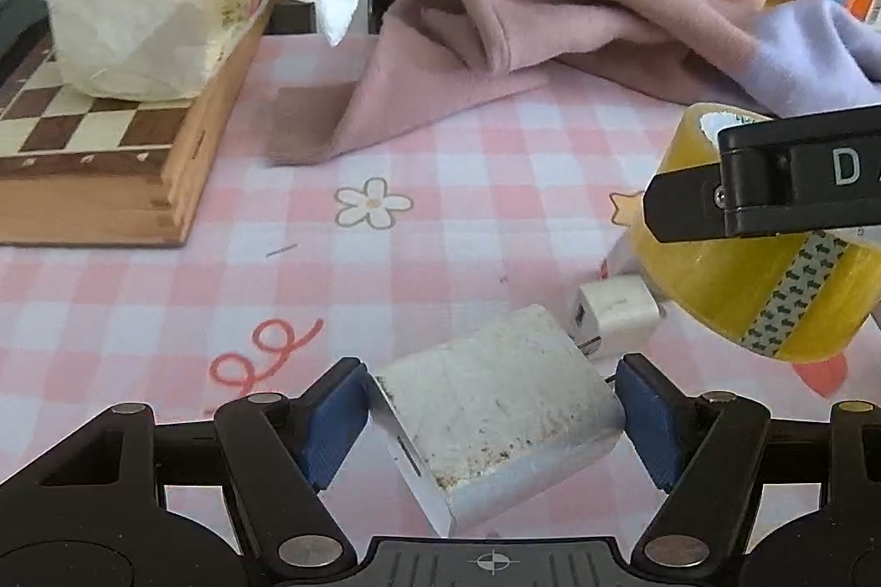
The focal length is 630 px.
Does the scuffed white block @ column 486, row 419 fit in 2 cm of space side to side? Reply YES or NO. NO
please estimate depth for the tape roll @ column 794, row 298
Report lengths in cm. About 14.3 cm.
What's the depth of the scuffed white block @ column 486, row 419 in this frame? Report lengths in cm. The scuffed white block @ column 486, row 419 sits about 12.4 cm away.
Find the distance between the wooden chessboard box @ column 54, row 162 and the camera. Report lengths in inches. The wooden chessboard box @ column 54, row 162 sits about 9.5 in away.
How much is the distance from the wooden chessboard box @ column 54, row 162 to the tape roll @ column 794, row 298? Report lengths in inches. Roughly 11.9 in.
